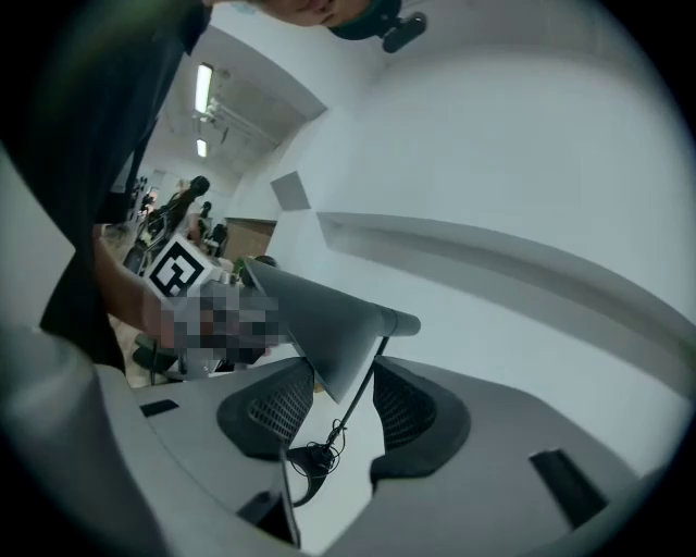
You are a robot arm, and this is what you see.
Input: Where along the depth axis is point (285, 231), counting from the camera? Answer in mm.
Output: 932 millimetres
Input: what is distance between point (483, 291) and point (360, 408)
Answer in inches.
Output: 24.2 inches
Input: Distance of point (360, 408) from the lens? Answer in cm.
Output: 54.0 centimetres
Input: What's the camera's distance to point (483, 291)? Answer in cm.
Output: 43.7 centimetres
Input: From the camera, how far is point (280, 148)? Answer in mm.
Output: 2074 millimetres
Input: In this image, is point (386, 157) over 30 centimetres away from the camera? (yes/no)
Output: Yes
